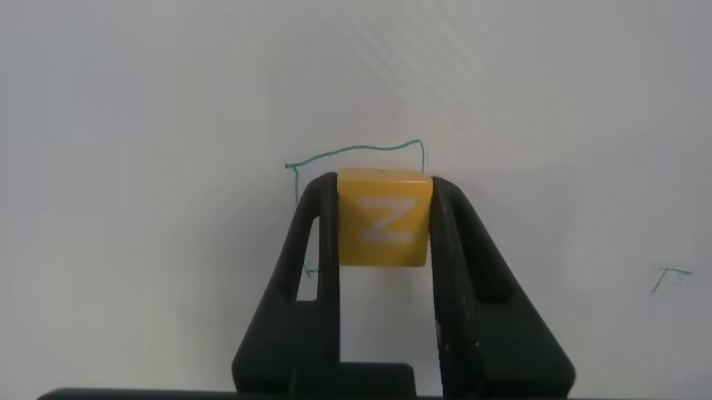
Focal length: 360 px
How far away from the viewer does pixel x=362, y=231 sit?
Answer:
11.7 centimetres
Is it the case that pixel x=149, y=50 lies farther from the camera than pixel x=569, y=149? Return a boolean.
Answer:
False
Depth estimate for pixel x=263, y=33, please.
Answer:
11.6 centimetres
